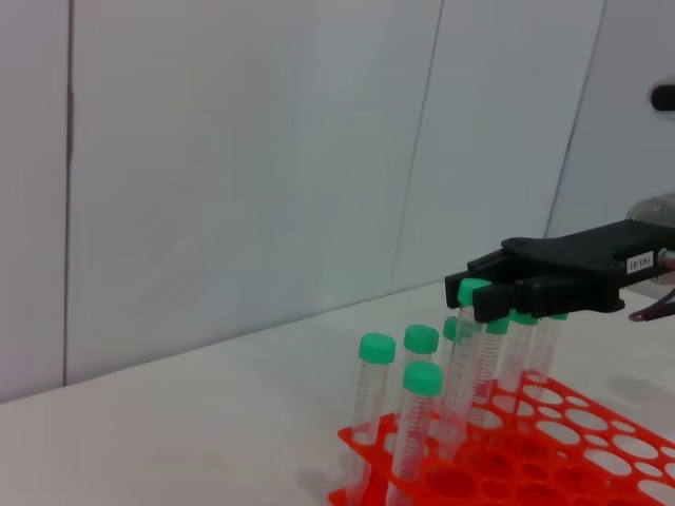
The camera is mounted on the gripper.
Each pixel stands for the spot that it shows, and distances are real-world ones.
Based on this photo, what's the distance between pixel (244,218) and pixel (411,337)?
24.3 centimetres
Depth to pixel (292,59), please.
56.4 centimetres
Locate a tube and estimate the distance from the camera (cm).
(464,348), 39.8 centimetres
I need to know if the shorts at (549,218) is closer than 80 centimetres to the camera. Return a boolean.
shorts not visible
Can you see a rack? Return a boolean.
true
